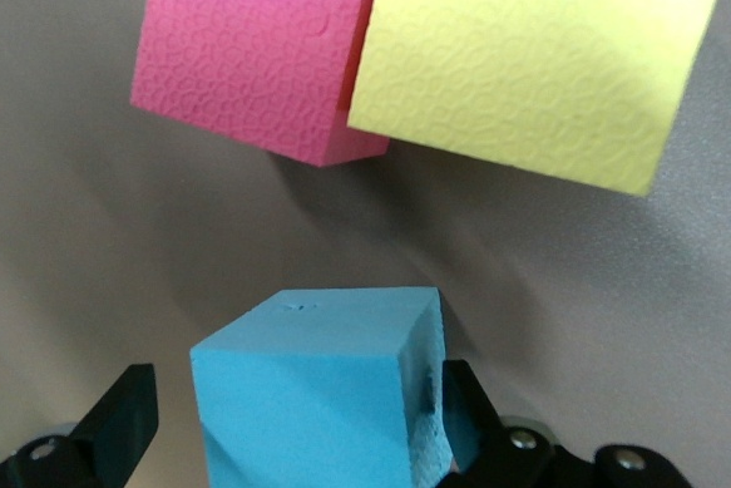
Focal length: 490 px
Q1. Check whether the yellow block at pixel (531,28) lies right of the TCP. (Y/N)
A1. Y.

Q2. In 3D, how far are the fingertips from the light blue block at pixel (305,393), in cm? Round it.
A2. 5 cm in a straight line.

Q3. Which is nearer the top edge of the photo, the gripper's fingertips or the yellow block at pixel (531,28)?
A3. The yellow block at pixel (531,28) is closer to the top edge than the gripper's fingertips.

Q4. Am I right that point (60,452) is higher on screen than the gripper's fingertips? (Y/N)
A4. N.

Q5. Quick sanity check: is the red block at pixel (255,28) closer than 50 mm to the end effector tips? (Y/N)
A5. N.

